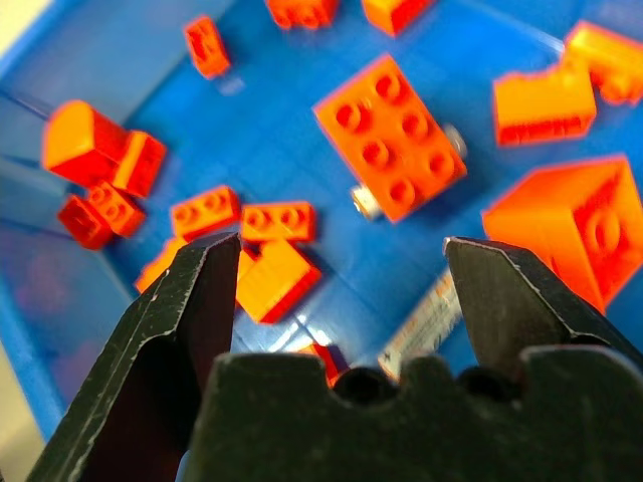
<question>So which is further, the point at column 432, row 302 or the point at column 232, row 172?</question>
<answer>the point at column 232, row 172</answer>
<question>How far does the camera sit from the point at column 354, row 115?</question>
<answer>13.6 centimetres</answer>
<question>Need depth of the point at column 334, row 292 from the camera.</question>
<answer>16.8 centimetres</answer>
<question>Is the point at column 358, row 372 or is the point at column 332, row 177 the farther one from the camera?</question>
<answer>the point at column 332, row 177</answer>
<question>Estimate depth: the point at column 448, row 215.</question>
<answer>16.1 centimetres</answer>
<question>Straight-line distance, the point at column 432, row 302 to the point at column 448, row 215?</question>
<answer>3.8 centimetres</answer>
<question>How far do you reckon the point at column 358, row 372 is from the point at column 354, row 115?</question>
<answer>9.8 centimetres</answer>
